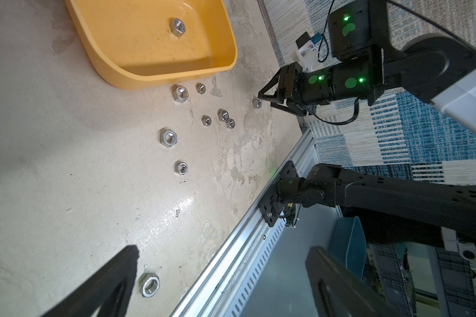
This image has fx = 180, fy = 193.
1. Were the photo printed and hung upside down on a wall, which of the larger nut near column 223, row 116 or the hex nut near column 149, row 281 would be seen nearer the ceiling?
the hex nut
2. Which direction should a lid resting on the hex nut near column 149, row 281 be shifted in the image to cover the larger nut near column 223, row 116 instead, left or right?
right
3. With 12 o'clock as straight ahead, which is closer to the direction of the hex nut near column 149, row 281 for a viewer in front of the camera looking back at it: 9 o'clock or 3 o'clock?
3 o'clock
4. In a depth map from this camera where larger values mean farther, would the hex nut near column 149, row 281 have a smaller value than the larger nut near column 223, row 116?
yes
